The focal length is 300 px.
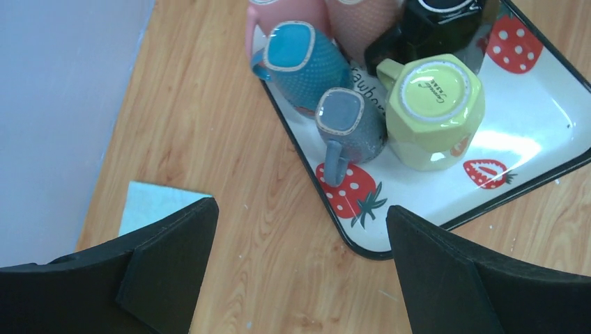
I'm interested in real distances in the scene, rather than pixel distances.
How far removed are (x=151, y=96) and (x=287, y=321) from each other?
15.65 inches

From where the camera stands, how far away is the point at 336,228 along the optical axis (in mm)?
347

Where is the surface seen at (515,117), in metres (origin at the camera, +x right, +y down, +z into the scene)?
(0.211, -0.052, 0.293)

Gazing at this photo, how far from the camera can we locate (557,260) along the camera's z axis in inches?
10.56

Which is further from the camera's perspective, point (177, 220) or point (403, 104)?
point (403, 104)

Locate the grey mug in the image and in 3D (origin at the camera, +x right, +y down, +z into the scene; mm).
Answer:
[347,120], at (41, -43, 264)

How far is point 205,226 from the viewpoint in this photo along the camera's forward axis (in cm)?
13.3

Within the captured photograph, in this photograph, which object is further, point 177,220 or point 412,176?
point 412,176

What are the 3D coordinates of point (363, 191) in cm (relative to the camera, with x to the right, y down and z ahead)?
(7.0, 2.3, 33.7)

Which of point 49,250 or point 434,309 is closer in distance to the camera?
point 434,309

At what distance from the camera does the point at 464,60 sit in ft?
0.871

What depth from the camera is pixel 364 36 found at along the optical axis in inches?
11.64

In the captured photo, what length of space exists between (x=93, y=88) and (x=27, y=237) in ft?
0.800

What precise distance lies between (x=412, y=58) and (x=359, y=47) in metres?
0.060

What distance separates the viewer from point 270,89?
15.21 inches

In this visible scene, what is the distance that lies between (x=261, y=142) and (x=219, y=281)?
0.624 ft

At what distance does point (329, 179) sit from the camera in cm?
30.3

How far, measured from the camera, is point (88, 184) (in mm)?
499
